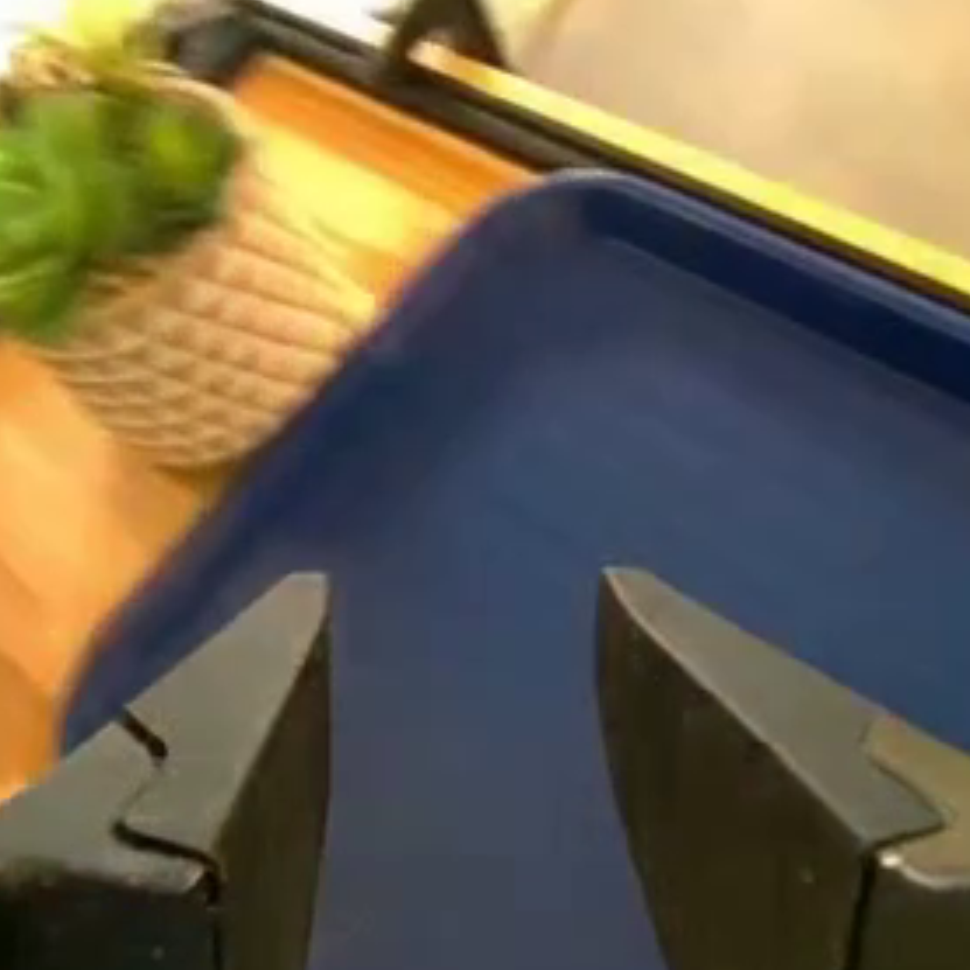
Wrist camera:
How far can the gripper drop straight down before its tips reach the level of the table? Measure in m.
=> 0.324 m
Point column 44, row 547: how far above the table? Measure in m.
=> 0.000 m
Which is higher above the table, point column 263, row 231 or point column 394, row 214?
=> point column 263, row 231
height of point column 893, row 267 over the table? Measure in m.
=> 0.023 m
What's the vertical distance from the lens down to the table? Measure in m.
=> 0.426 m
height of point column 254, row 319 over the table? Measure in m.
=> 0.081 m
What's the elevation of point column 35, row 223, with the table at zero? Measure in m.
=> 0.154 m
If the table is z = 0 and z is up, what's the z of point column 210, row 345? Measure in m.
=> 0.087 m
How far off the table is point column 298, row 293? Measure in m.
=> 0.066 m
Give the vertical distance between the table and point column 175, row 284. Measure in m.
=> 0.122 m
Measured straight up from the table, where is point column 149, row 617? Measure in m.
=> 0.021 m
